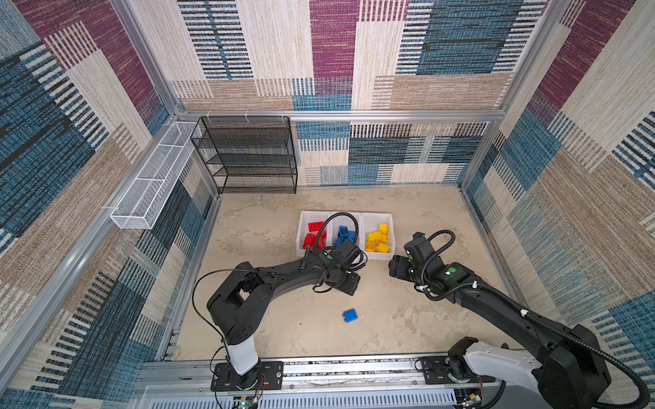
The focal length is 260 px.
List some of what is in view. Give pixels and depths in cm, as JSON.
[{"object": "black wire shelf rack", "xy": [243, 154], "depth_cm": 111.8}, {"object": "blue brick", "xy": [349, 315], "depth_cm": 85.2}]
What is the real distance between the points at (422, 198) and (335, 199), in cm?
40.1
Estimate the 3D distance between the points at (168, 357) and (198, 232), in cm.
48.1
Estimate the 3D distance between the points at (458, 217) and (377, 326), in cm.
59.5
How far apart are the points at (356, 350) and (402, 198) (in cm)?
67.1
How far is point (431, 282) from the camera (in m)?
0.600
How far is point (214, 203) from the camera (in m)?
1.234
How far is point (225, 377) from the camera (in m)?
0.743
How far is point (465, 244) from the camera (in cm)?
102.8
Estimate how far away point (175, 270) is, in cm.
94.1
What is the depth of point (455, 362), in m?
0.657
